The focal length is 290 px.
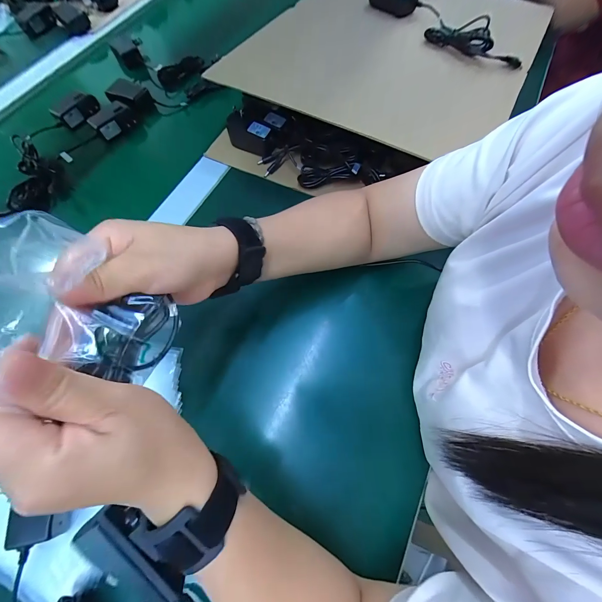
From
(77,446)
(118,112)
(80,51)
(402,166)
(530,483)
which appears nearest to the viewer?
(77,446)

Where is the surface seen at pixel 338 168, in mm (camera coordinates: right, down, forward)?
(55, -192, 417)

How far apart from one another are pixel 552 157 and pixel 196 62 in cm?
66.9

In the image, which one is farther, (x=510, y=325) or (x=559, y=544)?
(x=510, y=325)

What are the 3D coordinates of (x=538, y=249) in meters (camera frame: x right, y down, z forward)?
(0.150, -0.033, 0.182)

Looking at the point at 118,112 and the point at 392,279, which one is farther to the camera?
the point at 118,112

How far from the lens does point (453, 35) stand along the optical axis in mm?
418

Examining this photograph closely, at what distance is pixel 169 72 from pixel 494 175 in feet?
2.122

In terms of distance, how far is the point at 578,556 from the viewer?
0.409 ft

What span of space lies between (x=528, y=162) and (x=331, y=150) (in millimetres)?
287

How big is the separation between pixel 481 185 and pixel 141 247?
0.794ft

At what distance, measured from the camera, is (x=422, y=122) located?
59.9 centimetres

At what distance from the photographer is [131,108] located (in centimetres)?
50.9

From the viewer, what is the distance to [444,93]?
0.559m

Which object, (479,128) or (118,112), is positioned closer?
(118,112)

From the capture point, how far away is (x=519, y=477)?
15.5 centimetres

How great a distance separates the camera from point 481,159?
0.716 feet

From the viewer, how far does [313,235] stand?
0.951 ft

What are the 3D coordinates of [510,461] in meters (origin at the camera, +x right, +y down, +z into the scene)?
(0.119, 0.091, 0.163)

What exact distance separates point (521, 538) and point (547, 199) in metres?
0.185

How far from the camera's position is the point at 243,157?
1.508 feet

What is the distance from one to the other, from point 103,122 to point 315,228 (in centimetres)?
46.6

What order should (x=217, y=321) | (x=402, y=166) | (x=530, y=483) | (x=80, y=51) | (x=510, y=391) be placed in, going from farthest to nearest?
1. (x=80, y=51)
2. (x=402, y=166)
3. (x=217, y=321)
4. (x=510, y=391)
5. (x=530, y=483)
